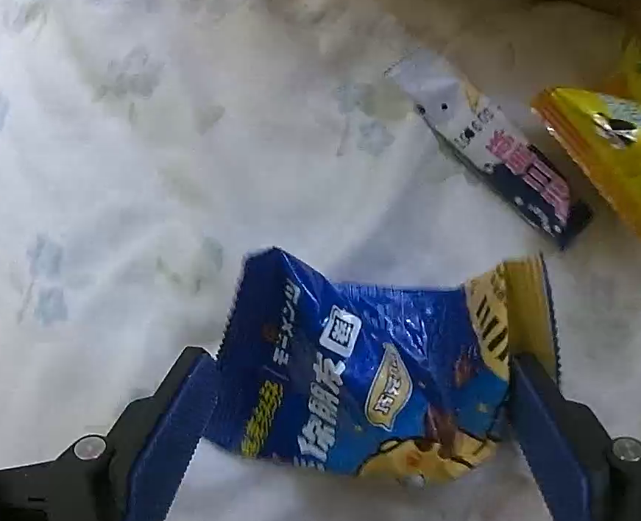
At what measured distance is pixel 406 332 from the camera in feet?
0.388

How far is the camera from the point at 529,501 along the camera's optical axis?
0.131 metres

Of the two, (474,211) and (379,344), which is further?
(474,211)

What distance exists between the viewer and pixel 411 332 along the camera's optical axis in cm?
11.8

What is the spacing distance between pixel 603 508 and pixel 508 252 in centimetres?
10.2

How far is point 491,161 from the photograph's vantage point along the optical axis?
0.143m

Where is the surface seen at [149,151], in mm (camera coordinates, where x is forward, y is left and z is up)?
(148, 60, 37)

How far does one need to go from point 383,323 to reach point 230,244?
56 mm

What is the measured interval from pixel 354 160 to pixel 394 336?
0.061 metres

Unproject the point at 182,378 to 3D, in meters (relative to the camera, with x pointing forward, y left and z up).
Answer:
(0.096, 0.031, -0.026)

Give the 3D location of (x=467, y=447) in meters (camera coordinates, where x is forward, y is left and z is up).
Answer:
(0.108, -0.038, -0.050)

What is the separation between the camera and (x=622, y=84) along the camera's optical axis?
13.8 centimetres

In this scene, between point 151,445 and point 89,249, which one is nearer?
point 151,445

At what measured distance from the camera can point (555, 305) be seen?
0.470 feet

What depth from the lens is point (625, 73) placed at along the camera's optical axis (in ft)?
0.451

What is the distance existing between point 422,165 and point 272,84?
59mm

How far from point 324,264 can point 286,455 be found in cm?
6.0

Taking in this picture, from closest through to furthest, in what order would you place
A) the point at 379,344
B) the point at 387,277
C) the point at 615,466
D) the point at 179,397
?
the point at 615,466 < the point at 179,397 < the point at 379,344 < the point at 387,277

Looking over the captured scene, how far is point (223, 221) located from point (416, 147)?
0.069 metres

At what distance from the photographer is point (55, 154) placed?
0.486ft

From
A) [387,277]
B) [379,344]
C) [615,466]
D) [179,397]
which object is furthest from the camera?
[387,277]

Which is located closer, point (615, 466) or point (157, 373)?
point (615, 466)

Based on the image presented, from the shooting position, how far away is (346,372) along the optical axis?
0.120 m
